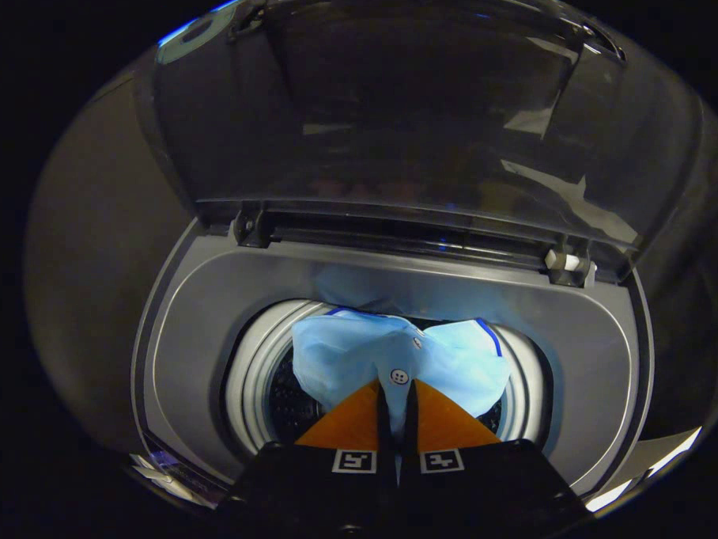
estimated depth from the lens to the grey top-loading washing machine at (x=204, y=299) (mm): 173
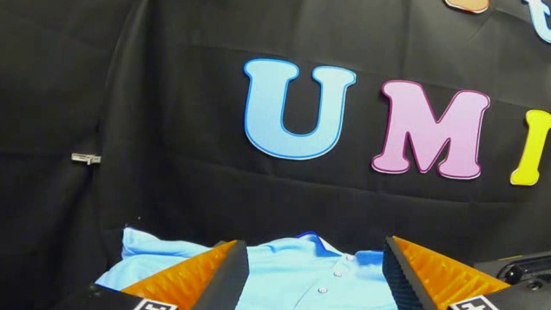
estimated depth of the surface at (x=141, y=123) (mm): 878
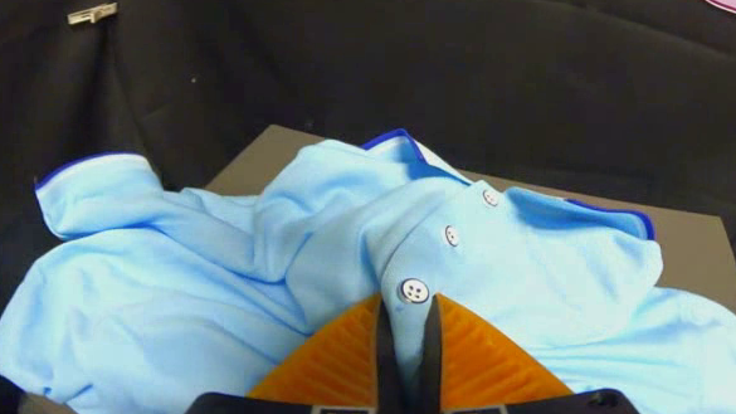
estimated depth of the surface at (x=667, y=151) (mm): 657
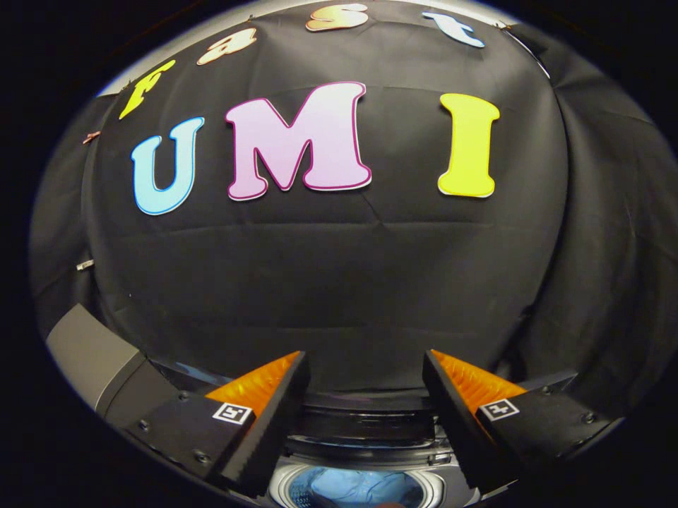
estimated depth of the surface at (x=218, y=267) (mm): 600
